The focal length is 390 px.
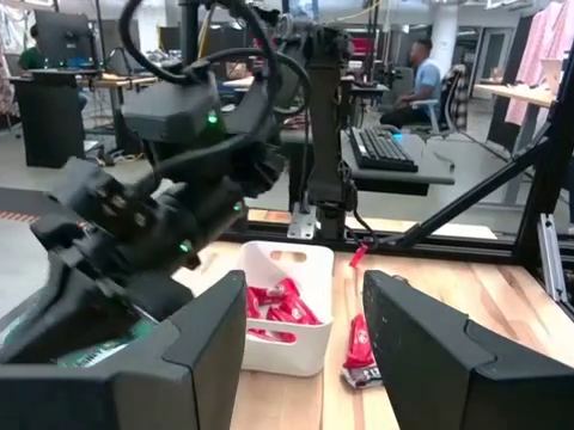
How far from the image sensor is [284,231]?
2.638 feet

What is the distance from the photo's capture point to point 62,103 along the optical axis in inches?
144.50

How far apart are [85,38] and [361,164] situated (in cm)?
424.7

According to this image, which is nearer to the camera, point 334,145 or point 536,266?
point 334,145

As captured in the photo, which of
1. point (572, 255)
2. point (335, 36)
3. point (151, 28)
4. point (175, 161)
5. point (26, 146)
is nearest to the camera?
point (175, 161)

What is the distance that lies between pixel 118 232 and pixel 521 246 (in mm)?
713

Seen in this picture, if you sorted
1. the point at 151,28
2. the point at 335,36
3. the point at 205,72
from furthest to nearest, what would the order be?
the point at 151,28 → the point at 335,36 → the point at 205,72

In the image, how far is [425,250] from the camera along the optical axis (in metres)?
0.736

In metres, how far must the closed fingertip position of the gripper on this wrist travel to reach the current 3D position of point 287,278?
0.497

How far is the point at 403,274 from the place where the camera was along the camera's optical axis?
0.683 m

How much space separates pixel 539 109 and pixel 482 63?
73.20 inches

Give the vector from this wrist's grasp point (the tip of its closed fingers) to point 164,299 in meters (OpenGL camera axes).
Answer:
(-0.078, -0.030, -0.115)

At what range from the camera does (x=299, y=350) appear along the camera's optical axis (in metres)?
0.434

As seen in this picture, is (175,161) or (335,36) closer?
(175,161)

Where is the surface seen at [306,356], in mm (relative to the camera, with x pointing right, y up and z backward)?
(22, -160, -437)

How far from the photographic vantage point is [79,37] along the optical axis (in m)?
4.021

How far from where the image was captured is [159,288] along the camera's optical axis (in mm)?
233

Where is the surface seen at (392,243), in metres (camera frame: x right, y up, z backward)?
(0.199, -0.053, -0.741)

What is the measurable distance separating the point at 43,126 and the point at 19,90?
378 millimetres

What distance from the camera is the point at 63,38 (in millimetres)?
3867

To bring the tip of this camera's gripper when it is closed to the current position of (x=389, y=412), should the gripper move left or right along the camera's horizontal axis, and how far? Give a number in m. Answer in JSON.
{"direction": "right", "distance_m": 0.104}

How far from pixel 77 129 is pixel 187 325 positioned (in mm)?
4343

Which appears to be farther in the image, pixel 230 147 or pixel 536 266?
pixel 536 266

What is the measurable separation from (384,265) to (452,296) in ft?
0.419

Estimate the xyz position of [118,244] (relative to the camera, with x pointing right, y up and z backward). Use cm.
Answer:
(-11.4, -2.0, -25.8)

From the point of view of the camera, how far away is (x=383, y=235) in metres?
0.777

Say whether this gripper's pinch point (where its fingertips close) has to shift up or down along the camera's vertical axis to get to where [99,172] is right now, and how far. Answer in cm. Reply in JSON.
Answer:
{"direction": "up", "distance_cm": 4.7}
